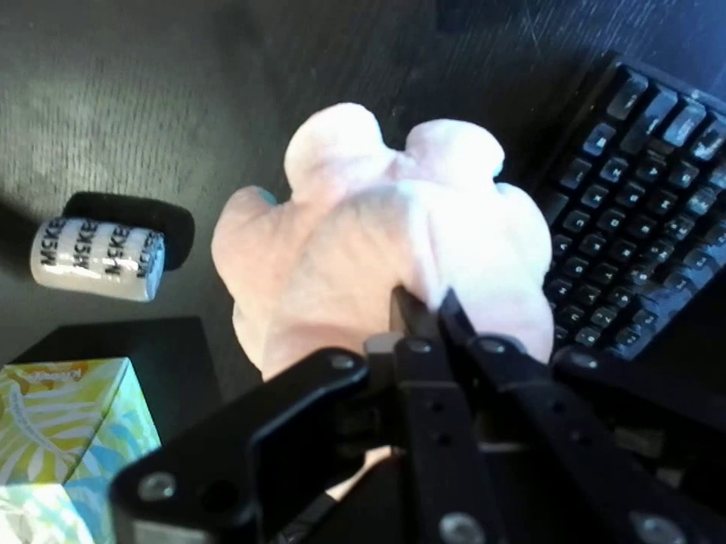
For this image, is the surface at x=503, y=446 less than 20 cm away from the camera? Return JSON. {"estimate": true}
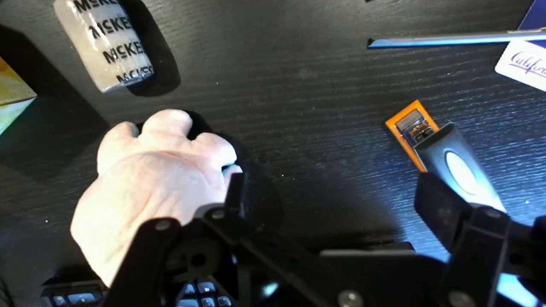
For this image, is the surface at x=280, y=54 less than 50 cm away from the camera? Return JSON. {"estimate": true}
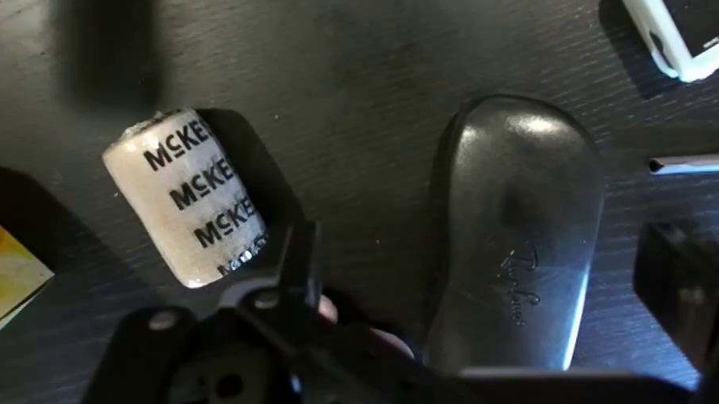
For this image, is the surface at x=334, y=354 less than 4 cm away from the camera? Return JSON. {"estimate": false}
